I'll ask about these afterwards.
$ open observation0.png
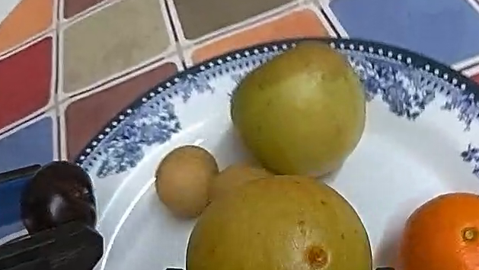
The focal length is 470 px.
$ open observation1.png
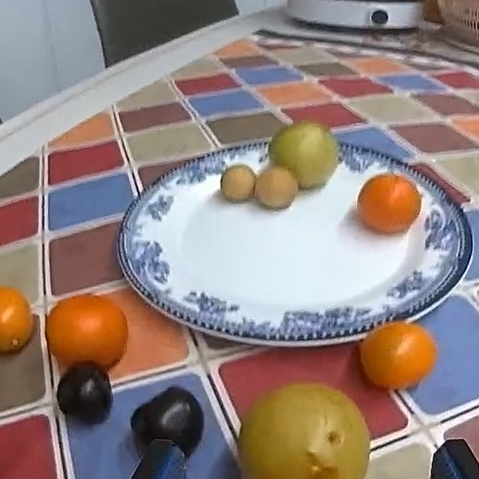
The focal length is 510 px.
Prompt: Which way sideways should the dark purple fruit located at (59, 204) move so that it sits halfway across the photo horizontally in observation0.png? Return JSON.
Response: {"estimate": "right"}

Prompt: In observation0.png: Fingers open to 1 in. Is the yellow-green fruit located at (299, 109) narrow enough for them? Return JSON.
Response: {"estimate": false}

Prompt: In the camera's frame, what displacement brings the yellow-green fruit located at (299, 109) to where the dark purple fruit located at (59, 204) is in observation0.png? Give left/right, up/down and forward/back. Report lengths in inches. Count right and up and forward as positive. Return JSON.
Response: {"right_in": -3.0, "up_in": -1.2, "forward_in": -0.6}

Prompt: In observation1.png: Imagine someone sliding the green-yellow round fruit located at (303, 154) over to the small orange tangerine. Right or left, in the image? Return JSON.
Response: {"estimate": "right"}

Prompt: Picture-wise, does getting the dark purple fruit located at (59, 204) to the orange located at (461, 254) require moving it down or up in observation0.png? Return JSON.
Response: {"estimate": "down"}

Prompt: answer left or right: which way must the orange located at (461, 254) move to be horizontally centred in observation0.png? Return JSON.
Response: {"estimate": "left"}

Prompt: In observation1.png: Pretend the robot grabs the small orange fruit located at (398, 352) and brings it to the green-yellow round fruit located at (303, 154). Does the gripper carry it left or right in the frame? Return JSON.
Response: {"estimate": "left"}

